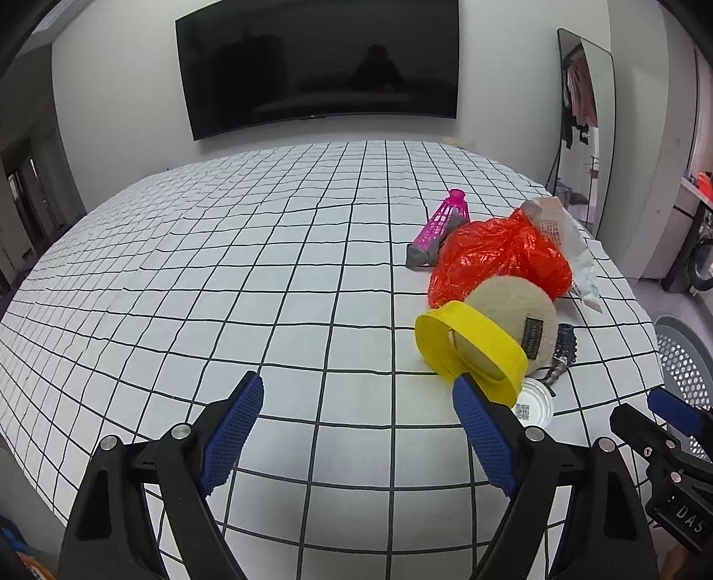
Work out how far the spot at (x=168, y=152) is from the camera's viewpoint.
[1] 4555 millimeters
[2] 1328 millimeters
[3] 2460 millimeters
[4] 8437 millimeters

[2]

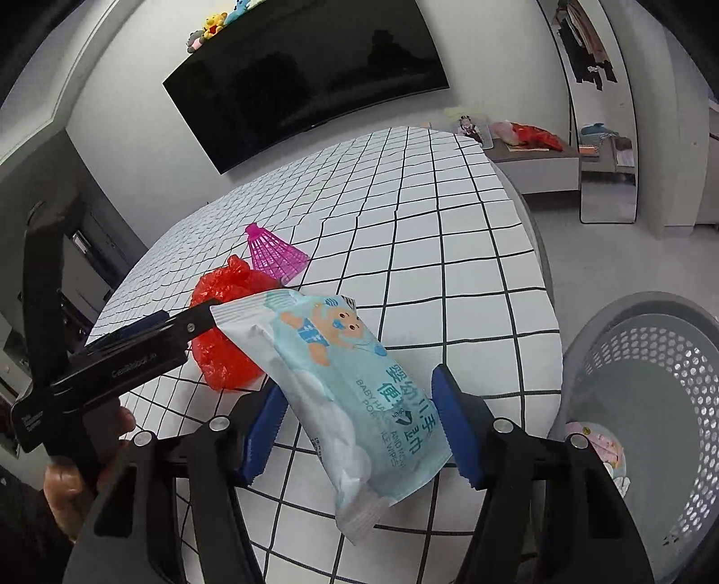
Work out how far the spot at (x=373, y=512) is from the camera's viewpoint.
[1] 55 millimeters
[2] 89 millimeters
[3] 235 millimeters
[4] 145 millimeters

[2]

